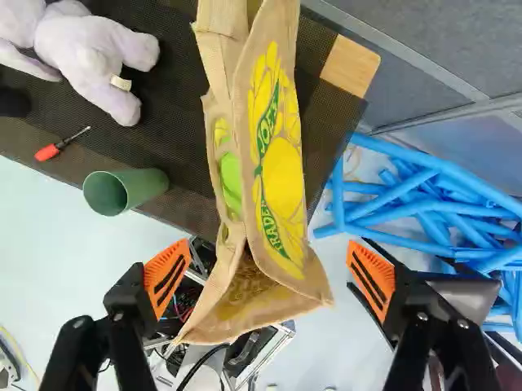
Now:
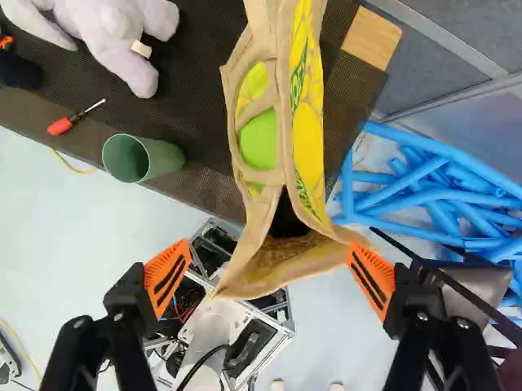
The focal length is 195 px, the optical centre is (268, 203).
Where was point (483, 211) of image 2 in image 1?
[474, 221]
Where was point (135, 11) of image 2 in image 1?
[112, 48]
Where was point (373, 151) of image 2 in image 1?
[364, 161]
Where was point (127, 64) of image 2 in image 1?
[108, 98]
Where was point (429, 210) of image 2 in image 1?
[420, 220]
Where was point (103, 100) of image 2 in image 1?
[89, 127]
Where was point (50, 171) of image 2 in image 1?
[46, 182]
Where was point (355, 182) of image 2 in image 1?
[346, 192]
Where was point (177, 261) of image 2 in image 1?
on the gripper
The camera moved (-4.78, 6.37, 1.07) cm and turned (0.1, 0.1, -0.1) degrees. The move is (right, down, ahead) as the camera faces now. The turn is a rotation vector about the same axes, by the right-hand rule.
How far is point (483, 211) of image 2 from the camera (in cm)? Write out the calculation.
Match in image 1: (474, 221)
Lens distortion: too large to triangulate
Depth ~ 105.4 cm
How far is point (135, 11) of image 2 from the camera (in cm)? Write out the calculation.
Match in image 1: (112, 48)
Lens distortion: too large to triangulate
Depth ~ 34.7 cm
